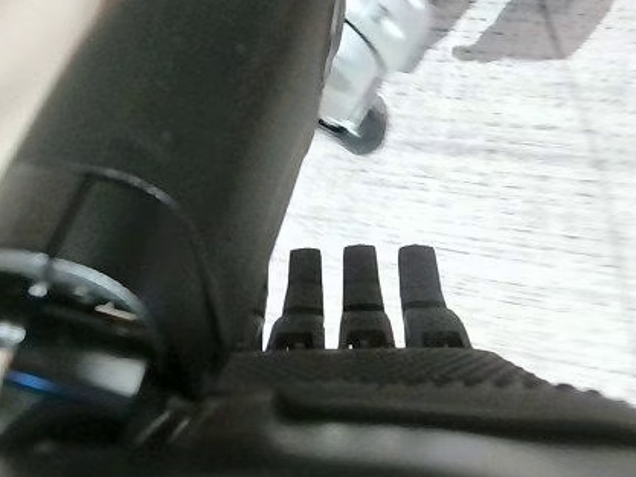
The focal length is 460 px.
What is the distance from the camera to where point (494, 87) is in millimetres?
573

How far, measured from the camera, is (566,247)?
0.573 meters

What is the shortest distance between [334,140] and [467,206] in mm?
186

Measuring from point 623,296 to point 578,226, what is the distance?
0.317ft

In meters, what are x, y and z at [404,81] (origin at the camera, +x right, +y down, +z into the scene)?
(0.108, -0.198, 0.586)

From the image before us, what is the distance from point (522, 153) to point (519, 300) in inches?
7.11

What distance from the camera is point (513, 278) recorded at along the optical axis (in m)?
0.583

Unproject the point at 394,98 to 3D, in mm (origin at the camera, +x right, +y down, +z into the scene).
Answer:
(96, -178, 589)

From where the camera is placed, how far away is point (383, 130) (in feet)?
1.926

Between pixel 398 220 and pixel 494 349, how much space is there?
200 millimetres

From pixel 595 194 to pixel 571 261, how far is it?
3.28 inches

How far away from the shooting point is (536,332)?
58.4cm

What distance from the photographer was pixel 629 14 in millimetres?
548

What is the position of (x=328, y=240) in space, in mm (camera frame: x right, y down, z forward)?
(14, 2, 612)

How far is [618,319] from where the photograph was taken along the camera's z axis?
57.1 centimetres

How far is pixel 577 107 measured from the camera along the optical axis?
562mm

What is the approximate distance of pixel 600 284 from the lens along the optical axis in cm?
57.1
